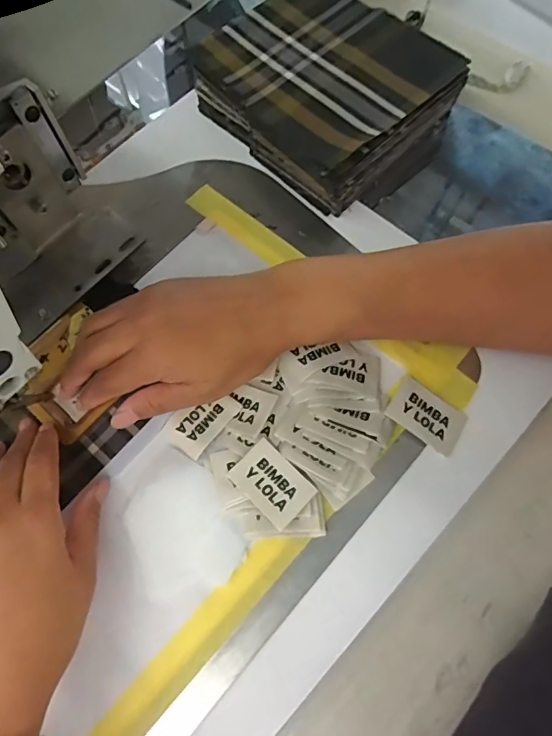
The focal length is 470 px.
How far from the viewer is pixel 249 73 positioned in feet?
1.252

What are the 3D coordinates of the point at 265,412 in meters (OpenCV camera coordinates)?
(-0.007, 0.030, 0.315)

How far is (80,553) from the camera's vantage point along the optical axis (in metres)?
0.265

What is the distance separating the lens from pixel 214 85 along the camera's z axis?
38.8 cm

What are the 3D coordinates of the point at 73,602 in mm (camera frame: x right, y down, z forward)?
(-107, 123, 239)

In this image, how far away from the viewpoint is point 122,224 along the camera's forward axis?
0.366m

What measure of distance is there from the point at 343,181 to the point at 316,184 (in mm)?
20

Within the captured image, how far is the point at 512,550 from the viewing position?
0.307 metres

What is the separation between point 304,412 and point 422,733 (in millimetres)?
199

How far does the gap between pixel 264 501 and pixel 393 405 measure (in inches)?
4.13

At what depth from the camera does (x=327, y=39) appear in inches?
15.38

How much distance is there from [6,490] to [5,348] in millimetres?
84

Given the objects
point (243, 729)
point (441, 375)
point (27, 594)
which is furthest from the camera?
point (441, 375)

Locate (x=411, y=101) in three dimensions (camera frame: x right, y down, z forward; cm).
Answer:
(10.0, -19.7, 36.2)

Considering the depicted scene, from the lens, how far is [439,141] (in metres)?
0.410

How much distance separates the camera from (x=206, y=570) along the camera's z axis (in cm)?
28.7

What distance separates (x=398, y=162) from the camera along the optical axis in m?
0.406

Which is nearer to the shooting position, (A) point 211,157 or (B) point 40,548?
(B) point 40,548

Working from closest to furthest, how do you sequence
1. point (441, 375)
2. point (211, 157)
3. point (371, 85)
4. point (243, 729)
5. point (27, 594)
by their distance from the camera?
point (27, 594) < point (243, 729) < point (441, 375) < point (371, 85) < point (211, 157)

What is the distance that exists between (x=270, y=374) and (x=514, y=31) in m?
0.427

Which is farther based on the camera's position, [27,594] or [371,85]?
[371,85]

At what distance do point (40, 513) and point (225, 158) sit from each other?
1.035ft

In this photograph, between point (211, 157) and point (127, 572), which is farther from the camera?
point (211, 157)
